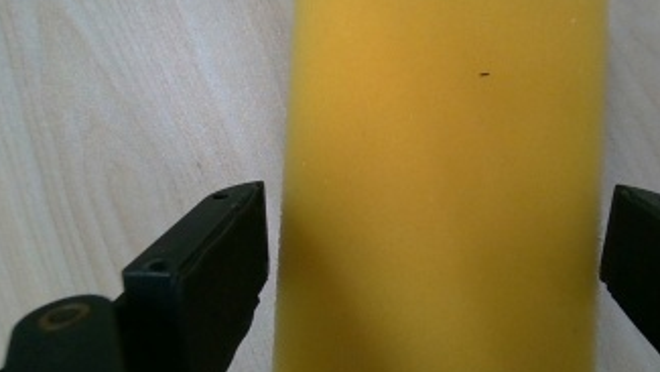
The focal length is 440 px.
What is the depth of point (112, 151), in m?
0.13
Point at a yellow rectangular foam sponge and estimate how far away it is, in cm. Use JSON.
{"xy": [435, 324], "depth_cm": 8.0}
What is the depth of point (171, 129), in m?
0.13
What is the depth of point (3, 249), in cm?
13.0
